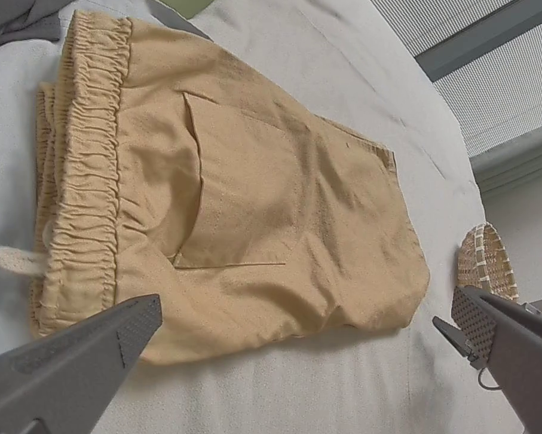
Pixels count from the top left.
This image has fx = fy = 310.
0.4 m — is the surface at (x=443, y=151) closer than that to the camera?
No.
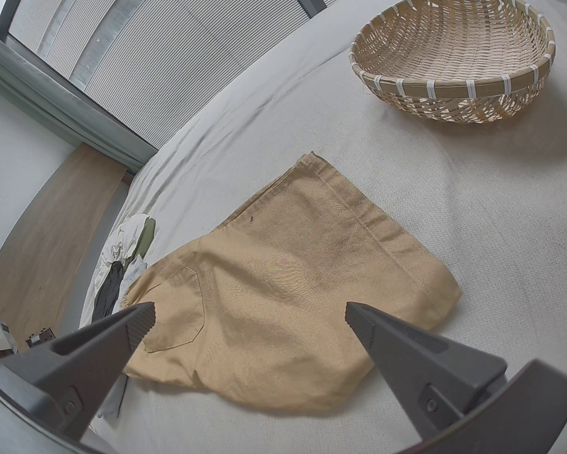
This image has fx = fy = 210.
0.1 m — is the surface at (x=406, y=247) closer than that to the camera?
No.
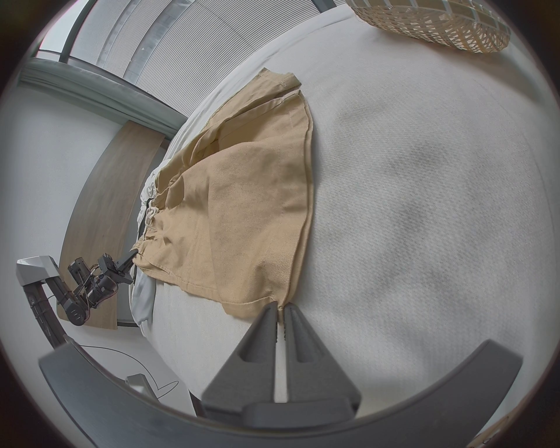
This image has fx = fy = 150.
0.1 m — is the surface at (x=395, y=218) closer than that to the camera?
Yes.
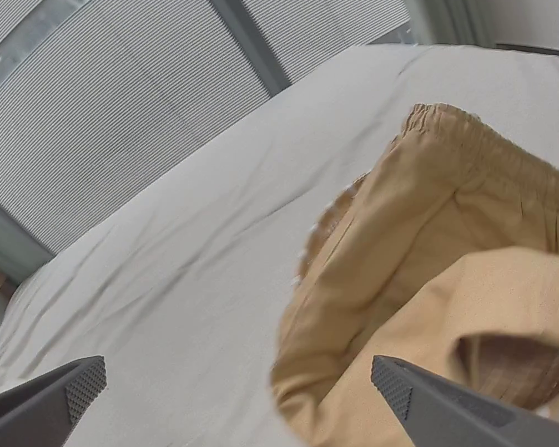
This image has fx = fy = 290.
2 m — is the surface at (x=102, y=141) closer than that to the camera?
Yes.
